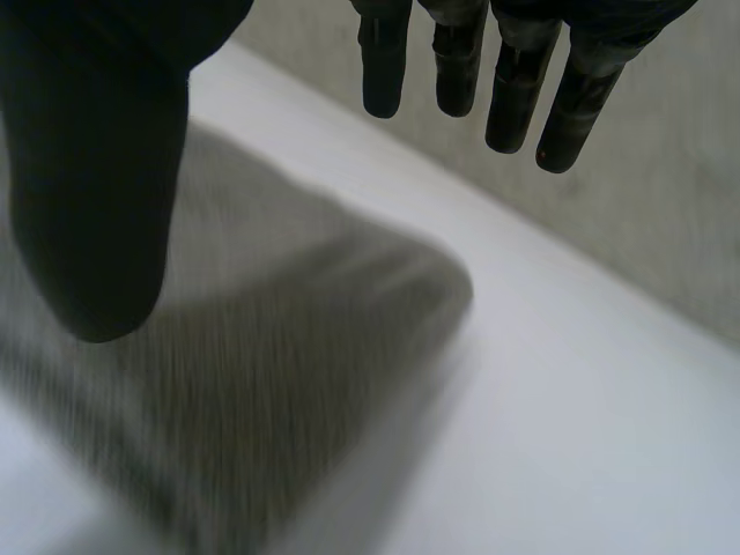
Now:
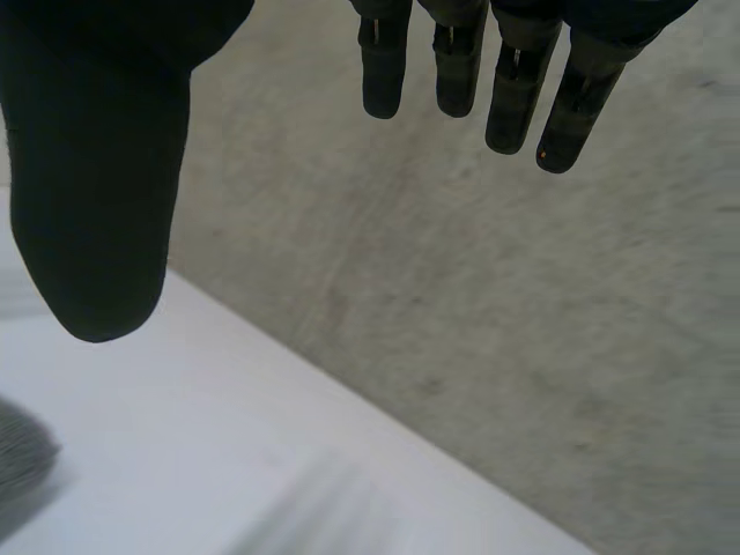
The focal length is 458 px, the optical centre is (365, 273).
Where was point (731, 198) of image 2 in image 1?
out of view
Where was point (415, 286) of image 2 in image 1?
out of view
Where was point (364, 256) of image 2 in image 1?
out of view
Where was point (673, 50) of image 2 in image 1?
out of view
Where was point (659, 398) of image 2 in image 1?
out of view
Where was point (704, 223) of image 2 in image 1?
out of view
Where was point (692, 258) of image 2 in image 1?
out of view
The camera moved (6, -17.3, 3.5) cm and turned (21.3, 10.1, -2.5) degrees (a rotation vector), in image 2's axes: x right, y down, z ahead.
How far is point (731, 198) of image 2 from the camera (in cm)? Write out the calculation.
In image 1: out of view, so can't triangulate
Depth ≈ 52.4 cm
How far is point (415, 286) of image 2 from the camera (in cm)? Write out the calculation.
In image 1: out of view, so can't triangulate
Depth ≈ 65.1 cm
